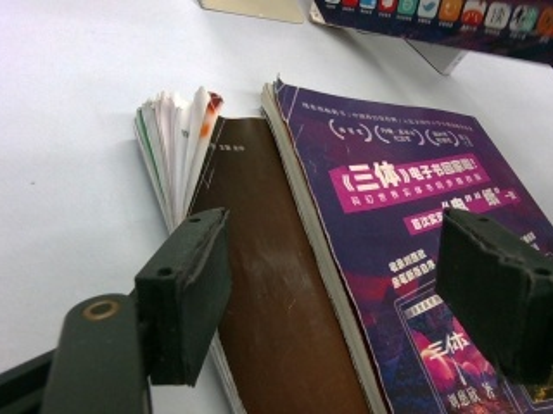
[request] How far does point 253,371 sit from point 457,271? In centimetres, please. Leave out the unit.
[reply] 7.7
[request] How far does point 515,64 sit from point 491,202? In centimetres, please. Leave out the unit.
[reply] 31.0
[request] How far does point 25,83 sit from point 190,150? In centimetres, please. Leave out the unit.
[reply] 8.3
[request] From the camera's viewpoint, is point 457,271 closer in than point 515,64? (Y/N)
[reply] Y
